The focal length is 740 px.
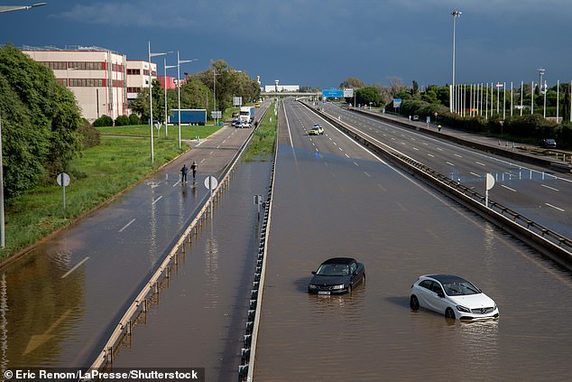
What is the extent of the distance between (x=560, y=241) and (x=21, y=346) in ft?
62.3

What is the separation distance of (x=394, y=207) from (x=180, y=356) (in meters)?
25.1

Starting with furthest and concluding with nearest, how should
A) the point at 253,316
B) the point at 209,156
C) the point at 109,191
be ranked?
the point at 209,156, the point at 109,191, the point at 253,316

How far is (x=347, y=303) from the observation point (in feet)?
68.9

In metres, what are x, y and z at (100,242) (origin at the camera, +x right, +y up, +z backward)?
(-8.04, -2.23, -31.88)

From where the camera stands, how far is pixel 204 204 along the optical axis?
42031 mm

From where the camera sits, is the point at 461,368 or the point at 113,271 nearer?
the point at 461,368

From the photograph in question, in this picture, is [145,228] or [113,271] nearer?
[113,271]

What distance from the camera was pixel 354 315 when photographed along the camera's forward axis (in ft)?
64.8

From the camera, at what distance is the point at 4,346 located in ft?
58.9

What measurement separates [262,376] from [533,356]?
606 centimetres

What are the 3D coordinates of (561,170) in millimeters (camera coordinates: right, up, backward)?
(21640, 1629, -57719)

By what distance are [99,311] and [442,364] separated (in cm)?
1021

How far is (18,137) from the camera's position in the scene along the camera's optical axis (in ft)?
133

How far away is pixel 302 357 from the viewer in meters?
16.3

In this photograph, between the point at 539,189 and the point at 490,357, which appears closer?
the point at 490,357

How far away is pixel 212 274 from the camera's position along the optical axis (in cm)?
2528

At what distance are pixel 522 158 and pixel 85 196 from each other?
134ft

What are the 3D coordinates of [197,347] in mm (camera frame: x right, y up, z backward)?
(-2110, -3706, -17453)

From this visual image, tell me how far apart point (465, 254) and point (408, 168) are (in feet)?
102

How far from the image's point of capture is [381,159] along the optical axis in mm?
68250

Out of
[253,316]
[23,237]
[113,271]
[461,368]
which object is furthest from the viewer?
[23,237]

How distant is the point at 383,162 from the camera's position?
65812mm
